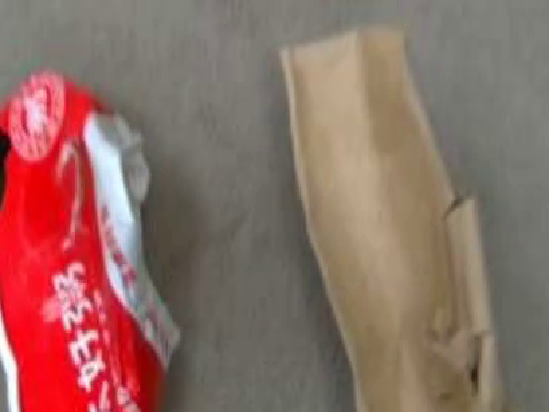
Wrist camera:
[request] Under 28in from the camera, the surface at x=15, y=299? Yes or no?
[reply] yes
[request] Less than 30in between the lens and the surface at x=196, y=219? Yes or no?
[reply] yes
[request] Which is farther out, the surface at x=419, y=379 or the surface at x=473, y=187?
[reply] surface at x=473, y=187
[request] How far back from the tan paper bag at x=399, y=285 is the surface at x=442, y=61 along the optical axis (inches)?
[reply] 3.2
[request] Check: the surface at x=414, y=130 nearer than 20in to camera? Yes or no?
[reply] yes
